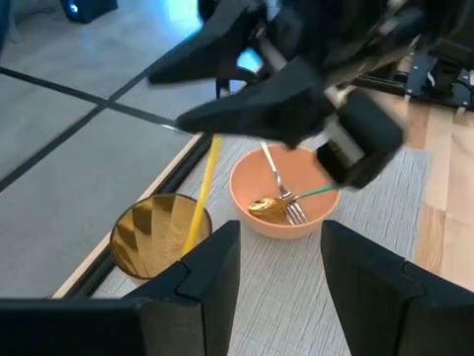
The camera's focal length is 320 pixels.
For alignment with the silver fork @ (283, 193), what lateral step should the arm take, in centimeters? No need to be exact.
right by 3 cm
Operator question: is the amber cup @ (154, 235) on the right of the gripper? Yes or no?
no
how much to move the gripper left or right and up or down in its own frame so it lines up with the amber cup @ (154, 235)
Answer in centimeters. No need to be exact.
left by 11 cm, then down by 10 cm
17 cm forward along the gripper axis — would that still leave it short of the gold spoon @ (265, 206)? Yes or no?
yes
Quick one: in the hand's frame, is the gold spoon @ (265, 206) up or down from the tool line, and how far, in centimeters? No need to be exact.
down by 13 cm
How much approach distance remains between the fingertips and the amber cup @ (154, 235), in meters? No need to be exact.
around 0.17 m
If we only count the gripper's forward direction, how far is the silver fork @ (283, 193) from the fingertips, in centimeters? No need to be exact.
around 34 cm
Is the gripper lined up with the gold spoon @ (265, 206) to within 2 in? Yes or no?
no
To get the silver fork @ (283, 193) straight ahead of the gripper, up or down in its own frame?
down
